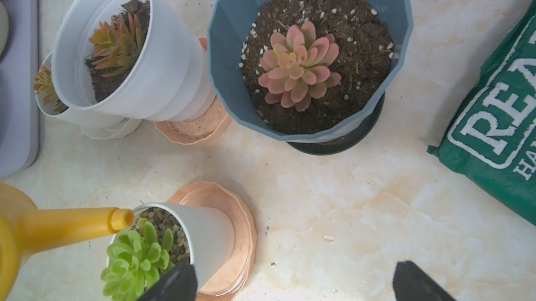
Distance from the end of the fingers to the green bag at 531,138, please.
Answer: 216mm
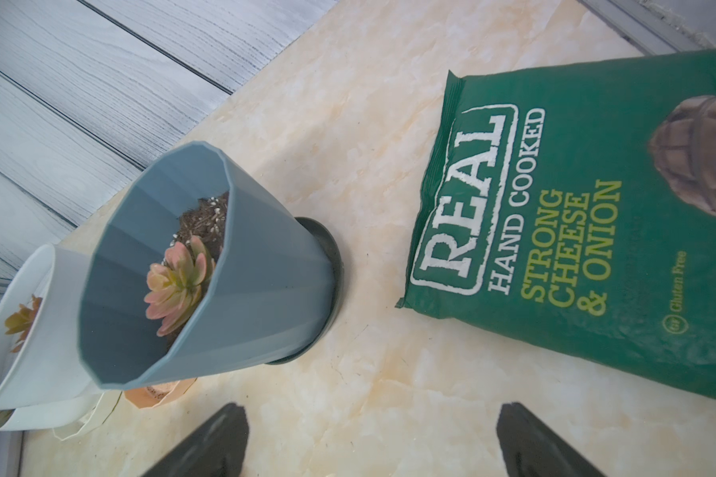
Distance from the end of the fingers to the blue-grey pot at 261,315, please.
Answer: 88mm
